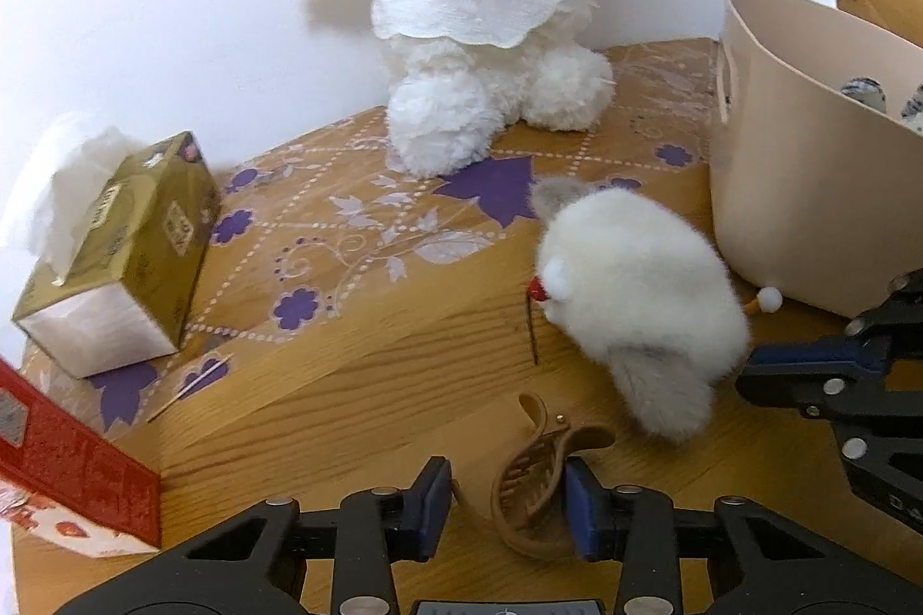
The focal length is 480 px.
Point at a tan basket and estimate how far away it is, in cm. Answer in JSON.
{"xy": [819, 215], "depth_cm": 16.0}
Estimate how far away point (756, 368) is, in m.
0.163
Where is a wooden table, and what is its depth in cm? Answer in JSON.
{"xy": [354, 383], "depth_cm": 20.4}
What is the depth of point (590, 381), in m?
0.199
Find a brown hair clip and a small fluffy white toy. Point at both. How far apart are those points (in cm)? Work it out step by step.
Brown hair clip: at (541, 486), depth ≈ 14.9 cm
Small fluffy white toy: at (638, 312), depth ≈ 16.9 cm
Gap across the image ≈ 6.8 cm
Depth gap = 16.9 − 14.9 = 2.0 cm
Total distance = √(gap across the image² + depth gap²) = √(6.8² + 2.0²) = 7.1 cm
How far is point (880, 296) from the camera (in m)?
0.176
